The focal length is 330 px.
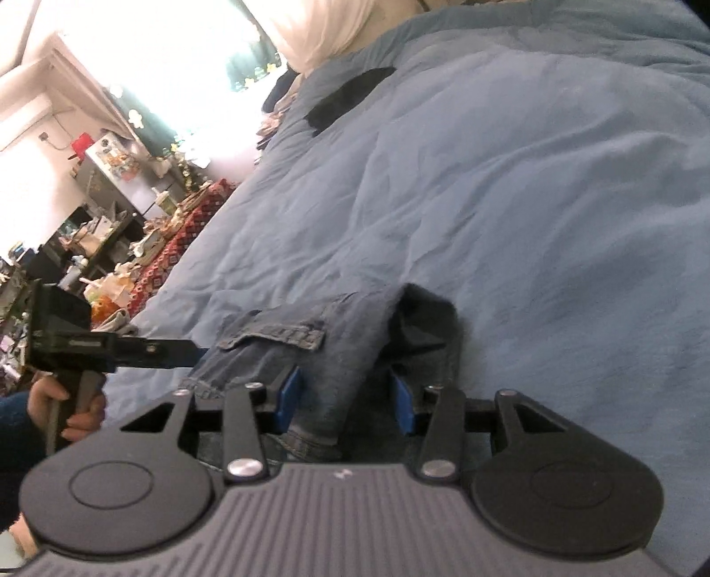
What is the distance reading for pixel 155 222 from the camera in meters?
1.586

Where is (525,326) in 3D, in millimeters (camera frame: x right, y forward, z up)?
(77, 125, -13)

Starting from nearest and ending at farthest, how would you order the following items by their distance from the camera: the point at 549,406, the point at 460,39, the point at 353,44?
the point at 549,406 < the point at 460,39 < the point at 353,44

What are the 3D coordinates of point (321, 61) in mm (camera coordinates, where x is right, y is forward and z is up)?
(-130, 1492, 1293)

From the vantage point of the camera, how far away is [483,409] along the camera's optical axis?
0.266ft

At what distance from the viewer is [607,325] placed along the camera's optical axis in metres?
0.094

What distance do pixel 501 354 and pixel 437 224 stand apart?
0.110 metres

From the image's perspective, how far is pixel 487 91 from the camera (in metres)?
0.287

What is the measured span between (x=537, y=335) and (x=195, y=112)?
265.1cm

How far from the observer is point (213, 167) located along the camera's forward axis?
2475 mm

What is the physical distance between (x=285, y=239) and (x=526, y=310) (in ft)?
1.162

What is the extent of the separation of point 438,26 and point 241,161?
72.72 inches

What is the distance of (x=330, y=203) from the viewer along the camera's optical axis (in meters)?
0.409

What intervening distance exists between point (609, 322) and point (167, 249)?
1.598 meters

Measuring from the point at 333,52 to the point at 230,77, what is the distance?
76.5 centimetres

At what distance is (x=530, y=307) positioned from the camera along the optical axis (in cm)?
12.7

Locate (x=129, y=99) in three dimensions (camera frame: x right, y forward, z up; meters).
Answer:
(-1.792, 1.960, 1.637)

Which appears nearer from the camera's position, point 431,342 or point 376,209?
point 431,342

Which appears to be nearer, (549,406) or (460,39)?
(549,406)

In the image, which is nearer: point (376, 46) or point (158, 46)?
point (376, 46)

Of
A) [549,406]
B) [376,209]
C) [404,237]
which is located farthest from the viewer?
[376,209]

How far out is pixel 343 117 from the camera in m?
0.859

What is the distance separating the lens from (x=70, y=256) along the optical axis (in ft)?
7.381
